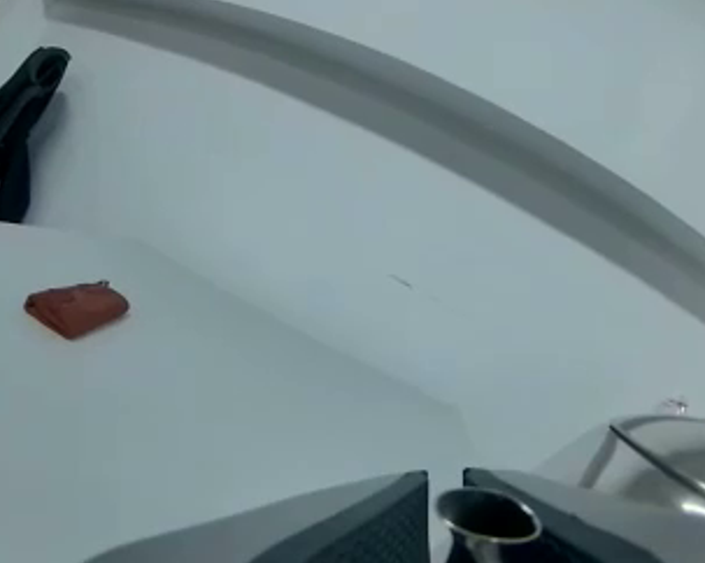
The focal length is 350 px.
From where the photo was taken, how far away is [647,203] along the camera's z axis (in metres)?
0.684

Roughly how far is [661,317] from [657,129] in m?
0.550

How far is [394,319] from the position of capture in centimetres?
95.0

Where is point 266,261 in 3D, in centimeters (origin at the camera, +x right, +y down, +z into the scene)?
(-24.7, -5.7, 103.9)

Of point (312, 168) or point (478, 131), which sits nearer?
point (478, 131)

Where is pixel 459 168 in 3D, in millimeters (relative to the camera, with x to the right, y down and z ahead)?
(281, -316, 914)

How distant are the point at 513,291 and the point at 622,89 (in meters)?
0.639

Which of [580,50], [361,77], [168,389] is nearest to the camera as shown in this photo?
[168,389]

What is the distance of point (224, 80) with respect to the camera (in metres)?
1.092

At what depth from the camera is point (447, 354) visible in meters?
0.914

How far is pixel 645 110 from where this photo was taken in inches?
26.40

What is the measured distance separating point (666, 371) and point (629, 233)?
44.6 cm

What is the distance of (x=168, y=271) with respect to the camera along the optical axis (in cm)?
92.3

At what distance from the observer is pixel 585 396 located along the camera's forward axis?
2.678ft

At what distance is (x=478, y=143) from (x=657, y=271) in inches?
25.65

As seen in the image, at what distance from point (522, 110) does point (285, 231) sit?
0.709 meters

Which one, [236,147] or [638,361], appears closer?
[638,361]

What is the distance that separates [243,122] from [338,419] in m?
0.934

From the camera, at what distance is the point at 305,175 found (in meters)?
1.016

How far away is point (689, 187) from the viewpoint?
63.7cm

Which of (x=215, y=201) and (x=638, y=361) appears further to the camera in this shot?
(x=215, y=201)

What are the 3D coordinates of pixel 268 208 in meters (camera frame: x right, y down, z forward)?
(-0.244, -0.210, 1.041)

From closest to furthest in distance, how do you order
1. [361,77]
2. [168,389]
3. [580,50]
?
[168,389]
[580,50]
[361,77]
